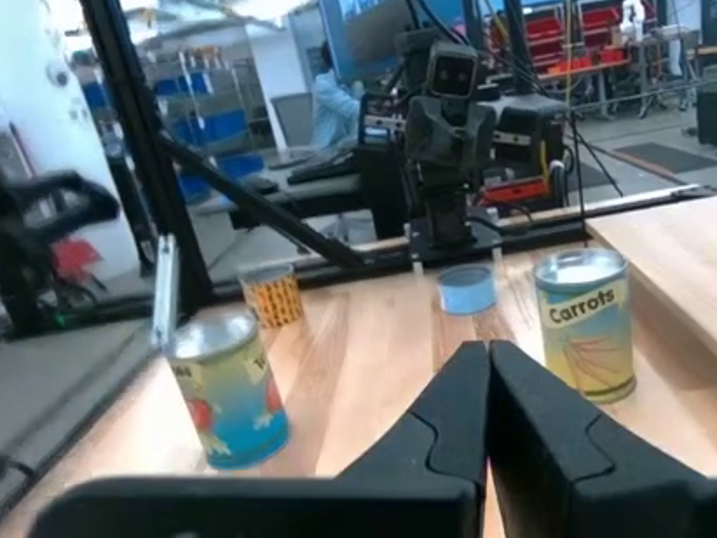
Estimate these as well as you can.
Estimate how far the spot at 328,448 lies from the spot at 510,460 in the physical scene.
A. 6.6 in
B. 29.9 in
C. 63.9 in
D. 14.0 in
D.
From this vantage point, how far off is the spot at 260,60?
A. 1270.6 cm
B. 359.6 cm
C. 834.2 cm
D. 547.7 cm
B.
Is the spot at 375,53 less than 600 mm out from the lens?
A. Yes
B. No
B.
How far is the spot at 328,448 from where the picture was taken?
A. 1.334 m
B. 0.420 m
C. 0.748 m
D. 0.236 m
B.
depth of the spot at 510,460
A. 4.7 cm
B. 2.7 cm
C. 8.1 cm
C.
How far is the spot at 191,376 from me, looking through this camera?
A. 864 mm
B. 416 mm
B.
